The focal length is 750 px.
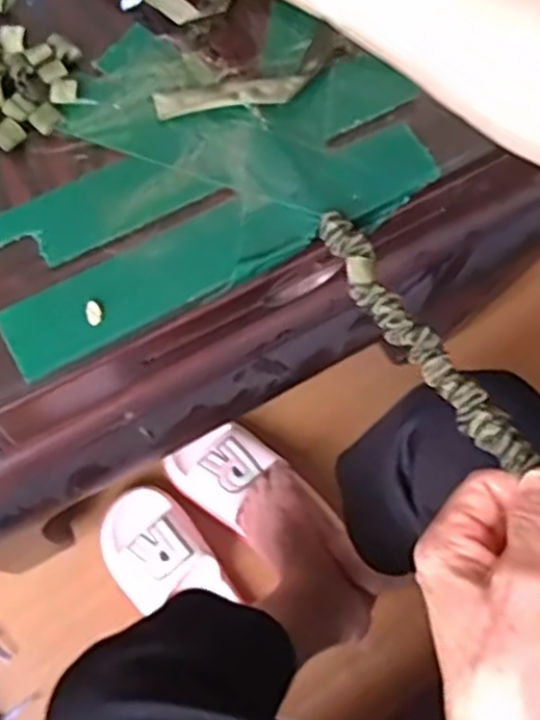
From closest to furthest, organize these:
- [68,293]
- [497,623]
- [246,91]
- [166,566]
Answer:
[497,623] < [68,293] < [246,91] < [166,566]

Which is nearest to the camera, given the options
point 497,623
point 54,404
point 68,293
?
point 497,623

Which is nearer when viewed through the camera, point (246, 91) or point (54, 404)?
point (246, 91)

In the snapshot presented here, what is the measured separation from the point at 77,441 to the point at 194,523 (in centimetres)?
42.7

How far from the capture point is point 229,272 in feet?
1.263

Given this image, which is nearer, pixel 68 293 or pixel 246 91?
pixel 68 293

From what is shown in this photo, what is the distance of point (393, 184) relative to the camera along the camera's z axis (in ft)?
1.355

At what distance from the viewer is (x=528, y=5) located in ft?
0.946

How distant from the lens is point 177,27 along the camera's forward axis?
0.424 m

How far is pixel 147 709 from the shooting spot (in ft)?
1.432

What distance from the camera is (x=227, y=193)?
397mm

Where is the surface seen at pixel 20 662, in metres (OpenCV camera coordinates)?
(-0.287, 0.344, 0.852)

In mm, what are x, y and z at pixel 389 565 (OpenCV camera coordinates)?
(109, 192, 744)

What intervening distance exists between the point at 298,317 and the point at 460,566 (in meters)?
0.257

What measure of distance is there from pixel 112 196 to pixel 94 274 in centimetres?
4.8

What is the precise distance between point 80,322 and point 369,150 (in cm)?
18.6

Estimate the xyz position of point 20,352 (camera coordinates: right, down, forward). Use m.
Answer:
(-0.122, -0.004, 0.353)

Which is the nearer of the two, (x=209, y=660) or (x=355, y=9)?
(x=355, y=9)

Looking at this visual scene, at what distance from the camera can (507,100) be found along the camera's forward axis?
12.21 inches

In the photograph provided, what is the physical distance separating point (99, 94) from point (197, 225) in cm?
9.6

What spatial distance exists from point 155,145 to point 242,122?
5.1 cm

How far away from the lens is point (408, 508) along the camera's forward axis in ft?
1.871

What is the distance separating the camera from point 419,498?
1.841ft
